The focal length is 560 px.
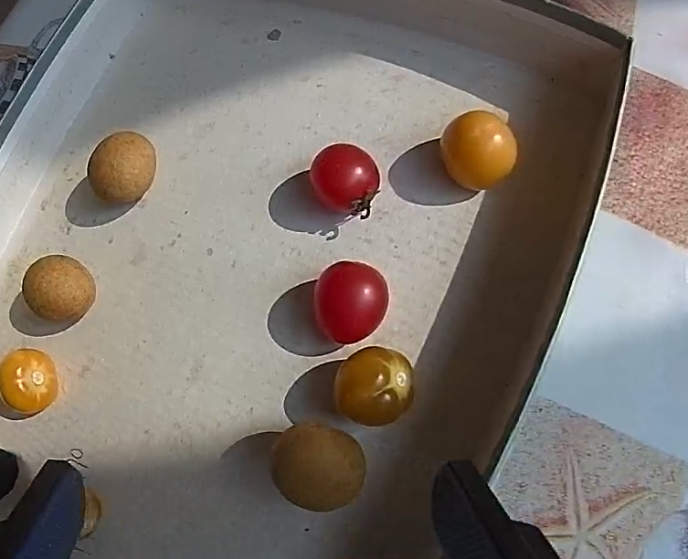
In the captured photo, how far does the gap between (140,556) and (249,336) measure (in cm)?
8.7

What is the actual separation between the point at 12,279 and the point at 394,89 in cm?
17.2

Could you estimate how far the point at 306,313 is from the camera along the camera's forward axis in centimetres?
18.1

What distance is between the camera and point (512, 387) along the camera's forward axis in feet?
0.523

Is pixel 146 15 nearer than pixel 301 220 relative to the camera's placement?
No

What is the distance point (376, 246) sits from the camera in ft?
0.603

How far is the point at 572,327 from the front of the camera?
0.559ft

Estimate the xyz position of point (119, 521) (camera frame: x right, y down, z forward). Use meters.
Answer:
(-0.077, 0.084, 0.171)

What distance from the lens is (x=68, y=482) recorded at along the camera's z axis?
95mm

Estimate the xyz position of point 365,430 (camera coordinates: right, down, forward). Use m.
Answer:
(0.007, 0.046, 0.169)

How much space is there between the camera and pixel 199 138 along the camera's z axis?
206 mm

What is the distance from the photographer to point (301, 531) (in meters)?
0.163

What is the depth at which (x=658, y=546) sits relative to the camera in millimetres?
146

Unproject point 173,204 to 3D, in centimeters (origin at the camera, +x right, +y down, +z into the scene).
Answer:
(-6.2, -2.9, 20.0)

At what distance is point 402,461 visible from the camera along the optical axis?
165 mm

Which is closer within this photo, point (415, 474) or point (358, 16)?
point (415, 474)

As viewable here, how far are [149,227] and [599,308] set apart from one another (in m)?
0.161

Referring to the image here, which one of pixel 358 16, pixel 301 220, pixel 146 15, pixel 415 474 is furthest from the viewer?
pixel 146 15

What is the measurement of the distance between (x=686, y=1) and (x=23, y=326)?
318 millimetres

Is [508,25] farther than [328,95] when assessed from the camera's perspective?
No

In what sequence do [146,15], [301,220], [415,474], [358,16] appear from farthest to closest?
1. [146,15]
2. [358,16]
3. [301,220]
4. [415,474]

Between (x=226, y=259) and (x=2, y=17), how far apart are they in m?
1.356

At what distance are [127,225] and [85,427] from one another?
3.06 inches
